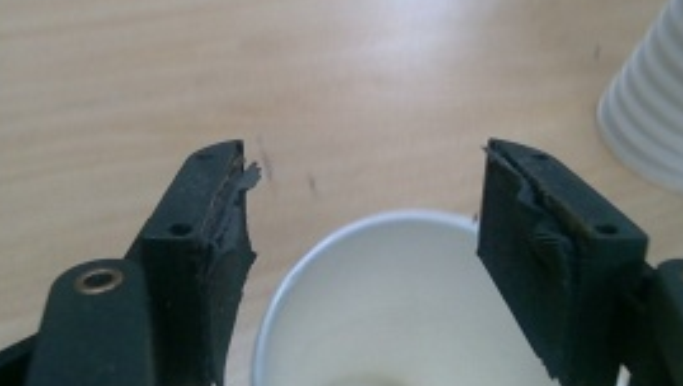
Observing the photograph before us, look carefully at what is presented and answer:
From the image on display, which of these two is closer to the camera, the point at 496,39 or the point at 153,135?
the point at 153,135

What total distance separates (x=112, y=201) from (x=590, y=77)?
0.314 meters

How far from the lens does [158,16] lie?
1.173 feet

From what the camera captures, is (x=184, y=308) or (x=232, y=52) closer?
(x=184, y=308)

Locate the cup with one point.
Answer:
(379, 354)

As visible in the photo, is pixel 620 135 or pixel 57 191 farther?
pixel 620 135

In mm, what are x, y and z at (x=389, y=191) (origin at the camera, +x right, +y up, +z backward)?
(26, 1, -301)

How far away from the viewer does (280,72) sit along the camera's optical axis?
1.123 feet

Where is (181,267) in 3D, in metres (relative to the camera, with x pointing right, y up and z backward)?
(-0.021, -0.010, -0.073)

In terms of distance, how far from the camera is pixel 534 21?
40.8cm

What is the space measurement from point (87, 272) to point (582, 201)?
0.069m

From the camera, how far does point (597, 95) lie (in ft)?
1.208

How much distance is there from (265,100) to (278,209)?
78mm

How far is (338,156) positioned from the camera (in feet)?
1.020

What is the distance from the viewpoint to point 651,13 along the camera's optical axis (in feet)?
1.419

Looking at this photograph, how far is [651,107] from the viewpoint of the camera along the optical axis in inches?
12.14

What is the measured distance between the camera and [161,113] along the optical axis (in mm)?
311

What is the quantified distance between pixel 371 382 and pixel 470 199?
12.1cm
